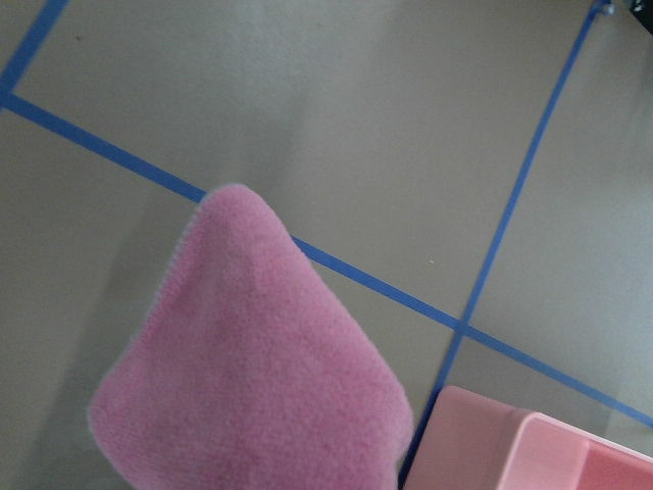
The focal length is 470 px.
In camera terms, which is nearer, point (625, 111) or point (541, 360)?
point (541, 360)

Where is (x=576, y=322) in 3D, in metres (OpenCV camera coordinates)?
(0.265, 0.083, 0.501)

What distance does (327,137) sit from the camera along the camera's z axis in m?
0.376

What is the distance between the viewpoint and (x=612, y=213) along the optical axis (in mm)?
518

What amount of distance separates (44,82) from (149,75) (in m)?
0.064

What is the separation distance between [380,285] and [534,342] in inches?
7.54

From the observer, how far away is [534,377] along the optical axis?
479mm

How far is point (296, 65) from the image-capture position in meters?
0.364

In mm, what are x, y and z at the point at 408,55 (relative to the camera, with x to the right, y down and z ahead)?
(69, -161, 404)

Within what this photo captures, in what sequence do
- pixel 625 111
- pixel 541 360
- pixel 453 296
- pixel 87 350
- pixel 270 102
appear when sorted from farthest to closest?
pixel 625 111 → pixel 541 360 → pixel 453 296 → pixel 270 102 → pixel 87 350

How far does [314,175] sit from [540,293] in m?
0.270

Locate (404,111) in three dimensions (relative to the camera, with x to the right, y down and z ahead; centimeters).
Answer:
(6.6, -11.3, 40.5)

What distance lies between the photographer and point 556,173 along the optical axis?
1.576 ft

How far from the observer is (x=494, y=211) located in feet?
1.470

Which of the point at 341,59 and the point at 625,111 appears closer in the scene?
the point at 341,59

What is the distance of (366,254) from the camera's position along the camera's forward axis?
0.395m

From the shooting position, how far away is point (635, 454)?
389 mm

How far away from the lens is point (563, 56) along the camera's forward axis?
1.573ft

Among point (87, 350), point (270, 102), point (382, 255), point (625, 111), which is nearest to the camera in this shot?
point (87, 350)

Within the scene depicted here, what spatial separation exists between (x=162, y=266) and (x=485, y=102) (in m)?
0.320

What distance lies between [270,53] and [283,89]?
2.7cm

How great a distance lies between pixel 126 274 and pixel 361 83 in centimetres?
23.4

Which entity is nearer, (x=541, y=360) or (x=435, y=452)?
(x=435, y=452)
